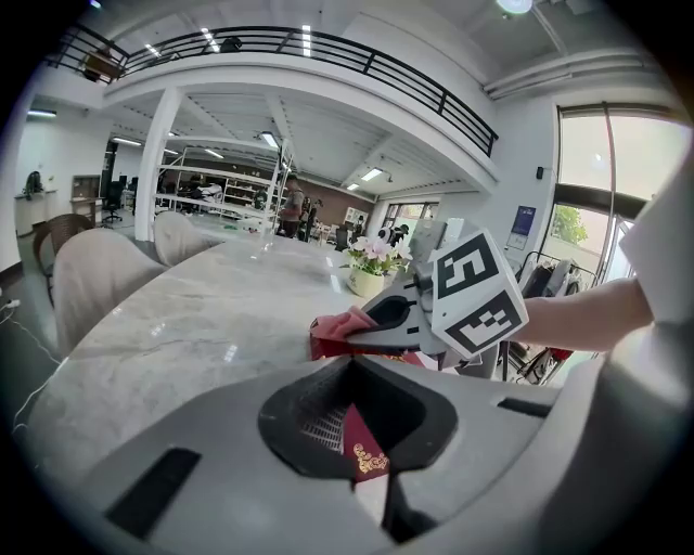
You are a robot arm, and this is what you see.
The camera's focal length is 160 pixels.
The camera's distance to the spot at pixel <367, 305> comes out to 0.7 feet.
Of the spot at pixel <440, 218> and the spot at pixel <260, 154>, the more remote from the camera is the spot at pixel <440, 218>.
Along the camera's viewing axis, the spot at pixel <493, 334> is 0.3 feet out.
